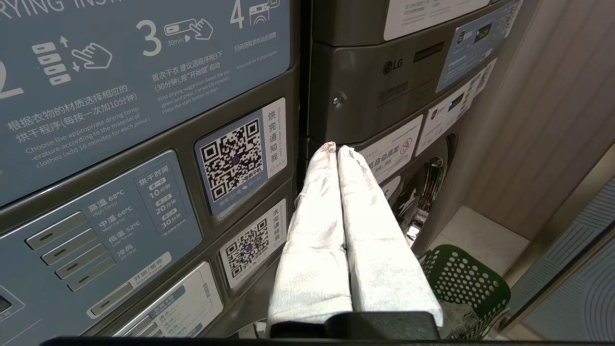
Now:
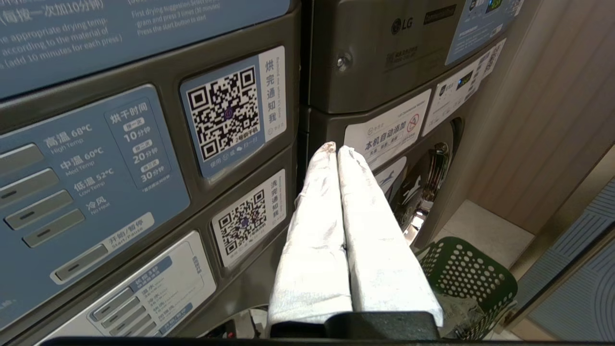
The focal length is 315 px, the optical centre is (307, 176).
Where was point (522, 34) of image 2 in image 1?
[512, 53]
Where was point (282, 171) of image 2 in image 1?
[283, 200]
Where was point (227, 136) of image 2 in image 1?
[234, 179]
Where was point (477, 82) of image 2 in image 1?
[469, 101]
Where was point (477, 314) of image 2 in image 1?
[472, 319]
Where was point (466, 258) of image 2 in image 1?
[461, 265]
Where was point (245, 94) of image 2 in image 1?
[250, 142]
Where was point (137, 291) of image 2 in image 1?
[155, 318]
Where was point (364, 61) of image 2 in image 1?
[358, 99]
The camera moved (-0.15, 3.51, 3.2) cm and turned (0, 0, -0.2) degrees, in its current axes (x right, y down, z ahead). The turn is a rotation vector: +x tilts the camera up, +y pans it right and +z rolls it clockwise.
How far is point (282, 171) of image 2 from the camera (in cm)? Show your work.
Same point in image 1: (283, 200)
Lens distortion: small
With the camera's turn undone = (283, 200) rotated by (0, 0, 0.2) degrees = (283, 200)
Parallax in y = 200 - 171 = 29 px
Pixels from centre = 200 - 176 = 24 px
Depth = (focal length * move down - pixels from centre * move ahead) / parallax = (315 * 3.51 - 24 * 3.2) / 29 = (1105.65 - 76.8) / 29 = 1028.85 / 29 = 35.5 cm
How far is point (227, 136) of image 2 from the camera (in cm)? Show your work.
Same point in image 1: (234, 179)
Lens distortion: small
With the camera's turn undone = (234, 179) rotated by (0, 0, 0.2) degrees = (234, 179)
Parallax in y = 179 - 136 = 43 px
Pixels from centre = 179 - 176 = 3 px
Depth = (focal length * move down - pixels from centre * move ahead) / parallax = (315 * 3.51 - 3 * 3.2) / 43 = (1105.65 - 9.6) / 43 = 1096.05 / 43 = 25.5 cm
